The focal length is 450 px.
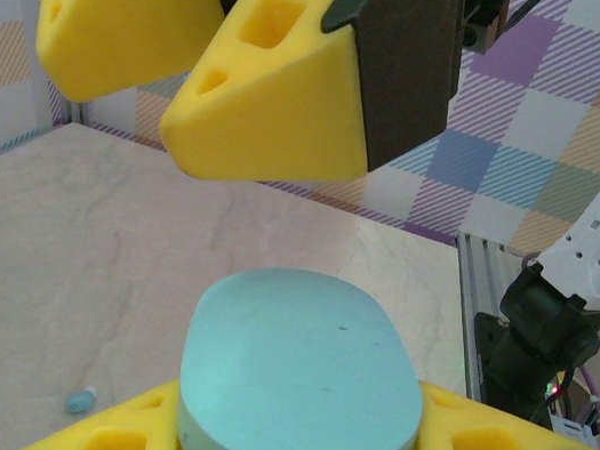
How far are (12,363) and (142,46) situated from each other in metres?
0.38

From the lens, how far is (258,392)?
63mm

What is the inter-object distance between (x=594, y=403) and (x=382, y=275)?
28.2 centimetres

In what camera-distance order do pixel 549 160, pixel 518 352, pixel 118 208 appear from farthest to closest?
pixel 549 160
pixel 118 208
pixel 518 352

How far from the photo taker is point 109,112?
840 millimetres

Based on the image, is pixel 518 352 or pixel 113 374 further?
pixel 518 352

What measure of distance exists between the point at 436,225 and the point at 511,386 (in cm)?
35.5

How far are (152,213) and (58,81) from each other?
53.8cm

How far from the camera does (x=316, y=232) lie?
676 mm

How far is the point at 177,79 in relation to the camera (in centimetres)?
77.7

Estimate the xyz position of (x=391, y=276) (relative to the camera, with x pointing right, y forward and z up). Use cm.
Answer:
(12.7, 62.4, -7.3)

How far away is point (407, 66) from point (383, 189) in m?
0.70

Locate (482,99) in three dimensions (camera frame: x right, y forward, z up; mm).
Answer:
(269, 668, 184)

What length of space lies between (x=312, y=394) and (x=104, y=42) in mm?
102

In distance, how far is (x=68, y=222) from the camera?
570 mm

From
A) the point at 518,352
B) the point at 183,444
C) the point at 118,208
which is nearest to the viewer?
the point at 183,444

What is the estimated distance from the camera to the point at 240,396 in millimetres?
62

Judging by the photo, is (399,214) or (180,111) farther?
(399,214)

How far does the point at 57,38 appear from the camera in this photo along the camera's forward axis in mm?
106

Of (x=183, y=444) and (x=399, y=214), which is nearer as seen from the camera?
(x=183, y=444)

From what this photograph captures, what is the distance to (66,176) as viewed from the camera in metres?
0.66

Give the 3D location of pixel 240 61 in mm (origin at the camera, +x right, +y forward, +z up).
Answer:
(-10, 77, 28)

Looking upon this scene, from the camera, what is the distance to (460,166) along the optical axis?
723 mm
